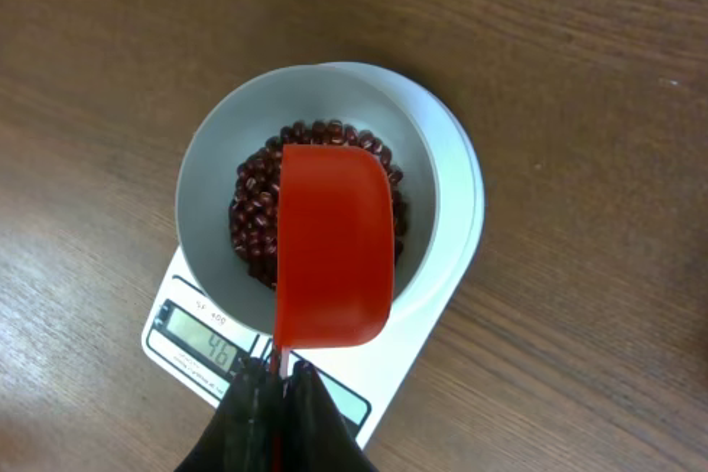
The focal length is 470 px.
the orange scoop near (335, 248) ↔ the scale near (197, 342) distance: 218 millimetres
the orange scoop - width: 24 millimetres
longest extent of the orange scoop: 44 millimetres
